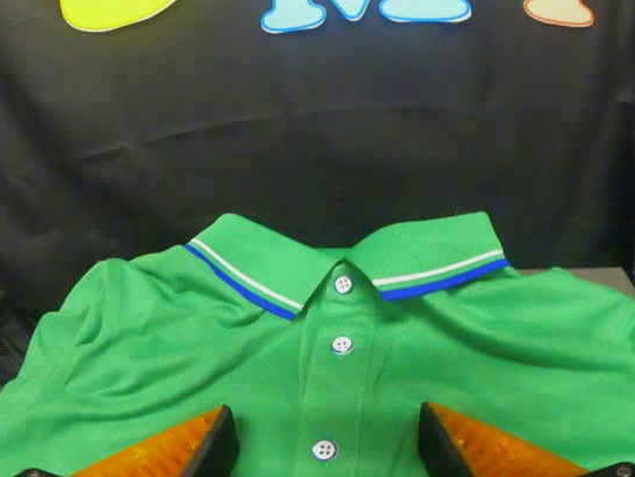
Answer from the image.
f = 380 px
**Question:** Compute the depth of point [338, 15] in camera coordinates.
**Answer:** 51.7 centimetres from the camera.

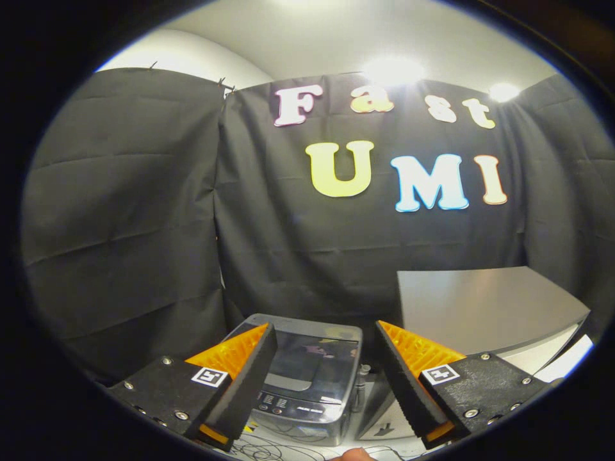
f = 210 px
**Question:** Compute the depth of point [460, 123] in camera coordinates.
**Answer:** 70.0 centimetres from the camera.

